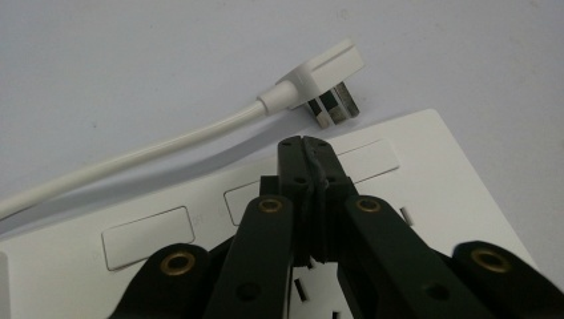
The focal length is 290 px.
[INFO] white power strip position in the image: <426, 180>
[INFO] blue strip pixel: Not in frame.
